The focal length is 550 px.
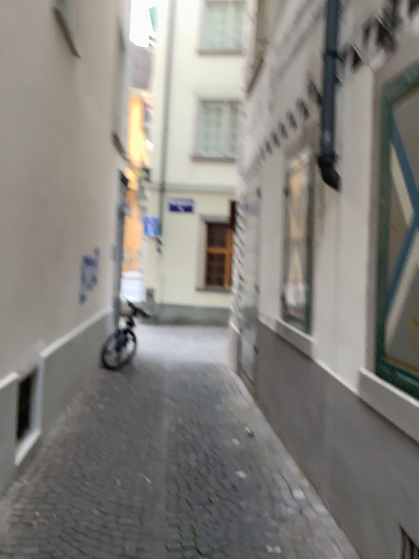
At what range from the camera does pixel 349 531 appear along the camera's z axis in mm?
3155

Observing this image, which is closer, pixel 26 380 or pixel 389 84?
pixel 389 84

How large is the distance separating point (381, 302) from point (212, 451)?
8.03 feet

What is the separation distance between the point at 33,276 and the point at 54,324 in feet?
3.01

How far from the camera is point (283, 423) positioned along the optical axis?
4893 millimetres

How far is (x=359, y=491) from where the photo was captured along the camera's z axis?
300cm

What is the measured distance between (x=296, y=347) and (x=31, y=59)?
296 cm

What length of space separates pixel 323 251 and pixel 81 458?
7.87 ft

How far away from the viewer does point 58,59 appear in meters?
4.64

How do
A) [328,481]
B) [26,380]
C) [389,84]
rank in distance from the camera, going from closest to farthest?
1. [389,84]
2. [328,481]
3. [26,380]

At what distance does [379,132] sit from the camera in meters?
2.74

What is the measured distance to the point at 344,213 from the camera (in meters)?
3.37

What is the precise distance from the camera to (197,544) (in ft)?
10.1

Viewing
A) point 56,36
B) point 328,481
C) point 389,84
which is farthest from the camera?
point 56,36

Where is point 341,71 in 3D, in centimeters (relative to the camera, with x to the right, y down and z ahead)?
(83, -131, 342)

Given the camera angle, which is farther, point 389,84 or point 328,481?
point 328,481

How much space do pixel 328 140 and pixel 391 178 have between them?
968mm

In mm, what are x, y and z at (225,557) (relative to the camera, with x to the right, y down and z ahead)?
(85, 1486, 2960)

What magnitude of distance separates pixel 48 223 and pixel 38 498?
2.15m

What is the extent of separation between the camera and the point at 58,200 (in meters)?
4.85

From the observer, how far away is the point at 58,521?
319 cm

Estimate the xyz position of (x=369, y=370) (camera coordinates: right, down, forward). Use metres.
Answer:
(0.86, 0.49, 2.96)
